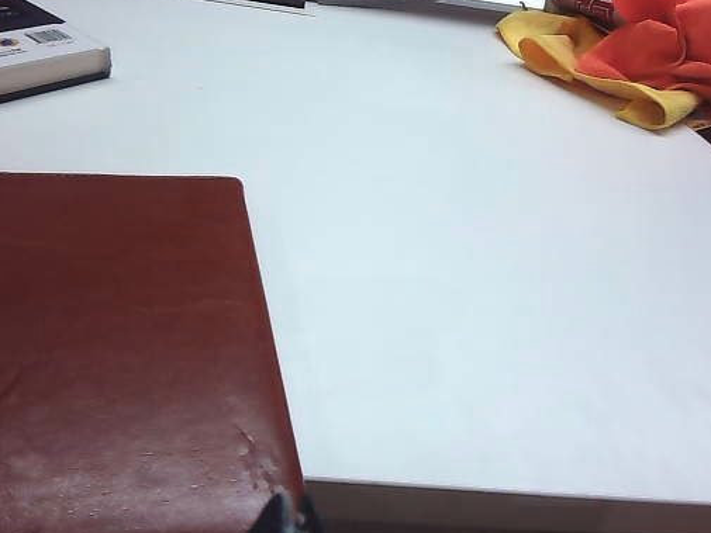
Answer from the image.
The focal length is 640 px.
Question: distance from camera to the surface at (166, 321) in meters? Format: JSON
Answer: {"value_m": 0.257}

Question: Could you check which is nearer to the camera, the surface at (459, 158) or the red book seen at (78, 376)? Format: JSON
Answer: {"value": "red book seen at (78, 376)"}

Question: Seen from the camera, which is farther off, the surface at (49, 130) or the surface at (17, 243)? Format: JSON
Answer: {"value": "surface at (49, 130)"}

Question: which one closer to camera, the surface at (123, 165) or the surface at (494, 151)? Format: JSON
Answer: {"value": "surface at (123, 165)"}

